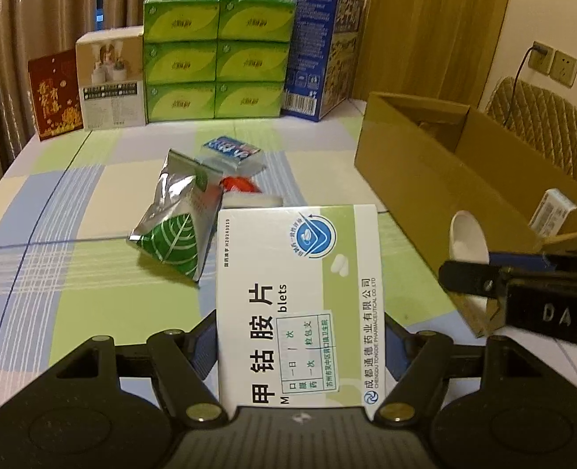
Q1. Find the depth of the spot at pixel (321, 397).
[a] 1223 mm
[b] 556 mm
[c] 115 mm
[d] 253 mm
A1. c

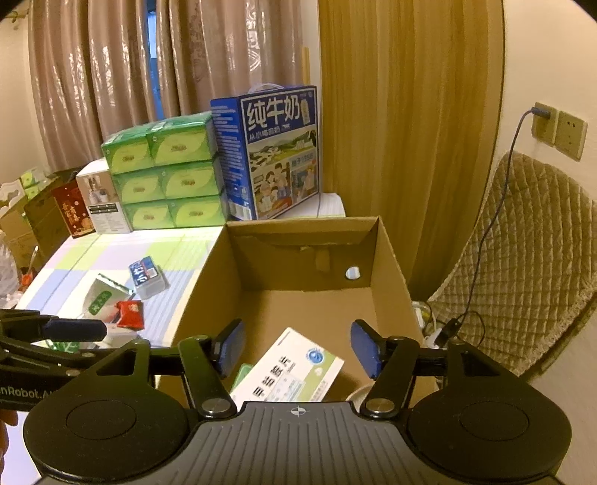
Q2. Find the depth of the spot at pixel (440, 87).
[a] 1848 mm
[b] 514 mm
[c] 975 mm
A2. b

